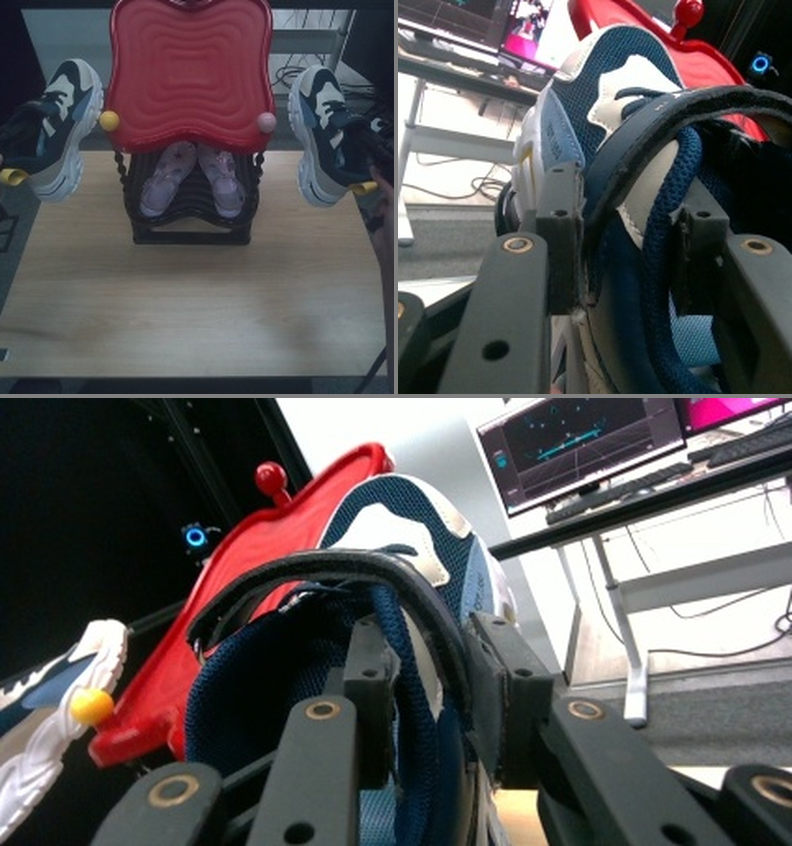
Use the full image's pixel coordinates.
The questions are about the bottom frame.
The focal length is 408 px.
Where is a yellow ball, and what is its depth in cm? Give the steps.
Pixel: (90, 706)
Opposite edges: (91, 688), (91, 725)
Size in pixels = 725 - 688 = 37 px
Actual size ~ 3.2 cm
Distance from the camera = focal length * actual size / size in pixels = 408 * 3.2 / 37 = 35.3 cm
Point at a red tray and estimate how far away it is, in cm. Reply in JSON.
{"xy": [262, 550], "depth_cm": 41.6}
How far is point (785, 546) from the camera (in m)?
1.288
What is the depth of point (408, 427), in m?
1.570
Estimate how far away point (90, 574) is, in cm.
117.7
